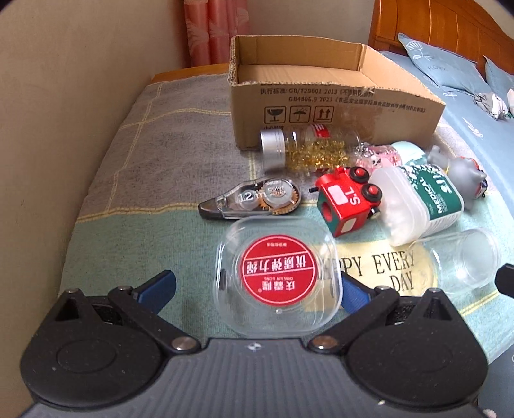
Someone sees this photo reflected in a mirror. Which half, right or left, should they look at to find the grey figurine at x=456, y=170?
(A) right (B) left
(B) left
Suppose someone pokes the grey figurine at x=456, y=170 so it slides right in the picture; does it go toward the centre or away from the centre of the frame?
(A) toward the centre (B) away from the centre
(B) away from the centre
